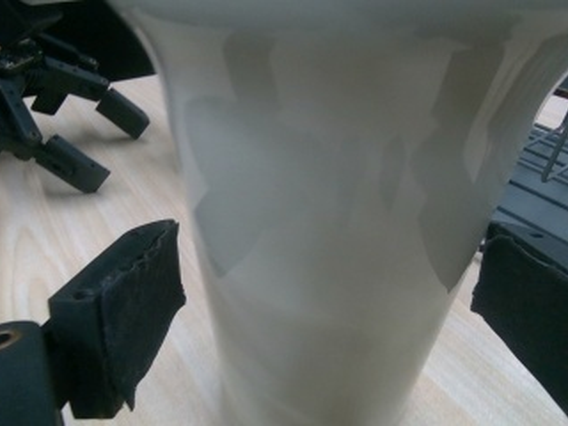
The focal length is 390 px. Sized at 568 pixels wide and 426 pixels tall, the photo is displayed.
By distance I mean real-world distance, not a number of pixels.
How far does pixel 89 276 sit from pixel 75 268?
0.165m

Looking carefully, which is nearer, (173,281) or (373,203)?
(373,203)

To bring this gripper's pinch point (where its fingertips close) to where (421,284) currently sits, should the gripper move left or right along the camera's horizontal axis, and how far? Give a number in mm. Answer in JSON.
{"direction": "right", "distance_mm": 19}

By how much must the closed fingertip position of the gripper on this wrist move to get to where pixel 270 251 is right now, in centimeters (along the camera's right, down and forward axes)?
(-1.4, 0.1, -3.3)

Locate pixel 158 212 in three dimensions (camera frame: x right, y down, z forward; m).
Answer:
(-0.081, -0.001, 0.253)

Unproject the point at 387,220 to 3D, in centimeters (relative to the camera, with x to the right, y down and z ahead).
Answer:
(1.9, 0.1, 7.1)

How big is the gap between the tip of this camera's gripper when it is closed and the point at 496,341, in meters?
0.118

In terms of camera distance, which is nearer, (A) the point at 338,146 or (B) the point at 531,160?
(A) the point at 338,146

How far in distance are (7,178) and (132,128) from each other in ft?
0.316

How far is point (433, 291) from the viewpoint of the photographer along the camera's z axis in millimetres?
89

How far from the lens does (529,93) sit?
0.202ft

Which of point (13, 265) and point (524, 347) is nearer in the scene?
point (524, 347)

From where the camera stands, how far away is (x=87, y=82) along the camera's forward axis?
0.977ft

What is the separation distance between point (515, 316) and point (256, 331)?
0.195 ft

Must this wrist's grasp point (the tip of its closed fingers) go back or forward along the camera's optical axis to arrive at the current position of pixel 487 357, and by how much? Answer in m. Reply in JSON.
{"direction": "forward", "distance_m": 0.055}

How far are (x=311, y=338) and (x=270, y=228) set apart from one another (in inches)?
1.26

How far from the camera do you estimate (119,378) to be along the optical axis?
0.223 ft

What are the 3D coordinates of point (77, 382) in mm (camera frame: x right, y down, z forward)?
(-35, 29, 66)

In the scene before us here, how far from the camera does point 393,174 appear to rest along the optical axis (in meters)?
0.065

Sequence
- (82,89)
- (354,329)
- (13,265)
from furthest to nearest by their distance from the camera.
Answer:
(82,89)
(13,265)
(354,329)

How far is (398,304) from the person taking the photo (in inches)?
3.40

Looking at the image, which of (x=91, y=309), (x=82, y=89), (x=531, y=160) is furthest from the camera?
(x=82, y=89)

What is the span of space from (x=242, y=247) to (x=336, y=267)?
0.067ft

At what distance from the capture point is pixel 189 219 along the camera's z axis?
0.247m

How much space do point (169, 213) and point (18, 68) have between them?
13.8 cm

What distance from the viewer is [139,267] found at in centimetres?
7.5

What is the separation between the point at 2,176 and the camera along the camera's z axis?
28.5 centimetres
